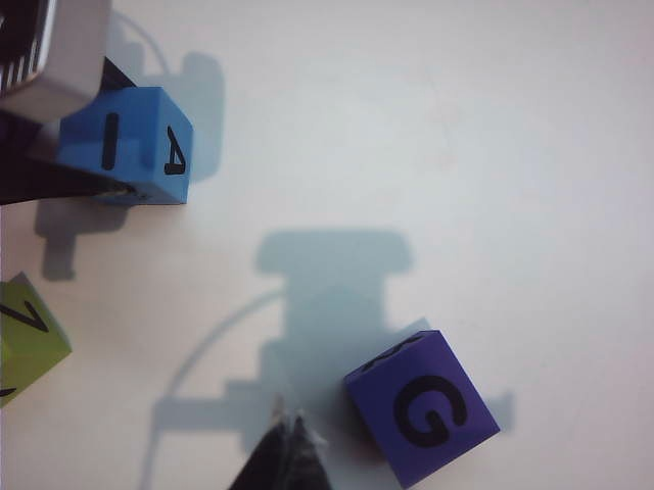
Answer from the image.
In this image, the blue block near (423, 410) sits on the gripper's right.
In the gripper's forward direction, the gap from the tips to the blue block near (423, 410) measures 3.0 in.
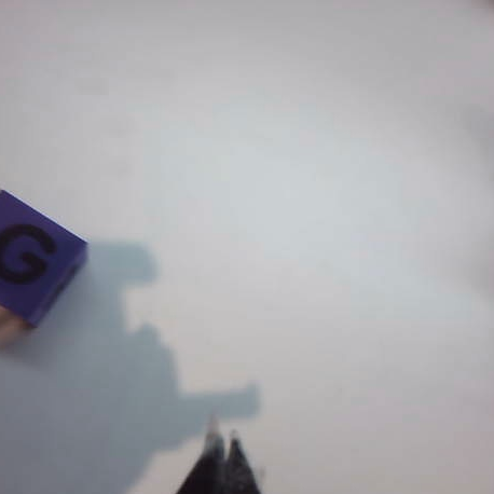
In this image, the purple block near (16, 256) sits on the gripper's left.
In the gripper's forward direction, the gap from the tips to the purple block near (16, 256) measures 5.9 in.
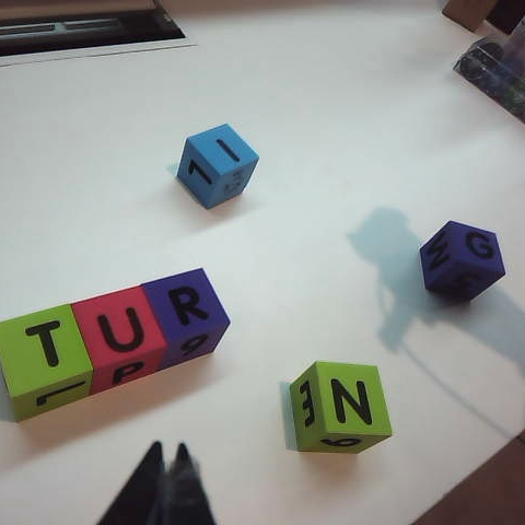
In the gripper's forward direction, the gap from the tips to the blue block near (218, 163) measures 14.7 in.
